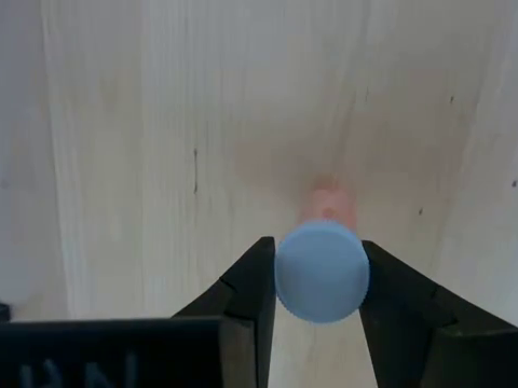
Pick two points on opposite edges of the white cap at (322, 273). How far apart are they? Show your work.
Real size ≈ 2.6 cm
Edges: (322, 221), (322, 322)
Apparent size = 322 − 221 = 101 px
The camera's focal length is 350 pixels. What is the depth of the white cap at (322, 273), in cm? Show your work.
Depth = focal length × real size ÷ apparent size = 350 × 2.6 ÷ 101 = 9.0 cm
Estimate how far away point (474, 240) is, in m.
0.150
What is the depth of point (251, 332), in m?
0.059
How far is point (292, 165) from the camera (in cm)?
15.3
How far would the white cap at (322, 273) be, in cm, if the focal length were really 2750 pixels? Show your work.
Depth = focal length × real size ÷ apparent size = 2750 × 2.6 ÷ 101 = 70.8 cm
